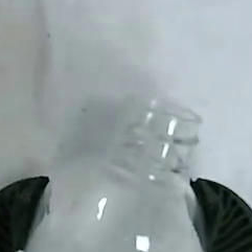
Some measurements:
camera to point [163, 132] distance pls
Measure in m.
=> 0.139 m
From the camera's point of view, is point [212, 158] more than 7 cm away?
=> yep
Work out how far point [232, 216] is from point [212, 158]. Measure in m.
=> 0.030 m
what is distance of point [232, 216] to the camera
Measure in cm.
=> 11.4 cm
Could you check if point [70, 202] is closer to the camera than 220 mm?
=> yep
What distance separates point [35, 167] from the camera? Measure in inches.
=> 5.6 in
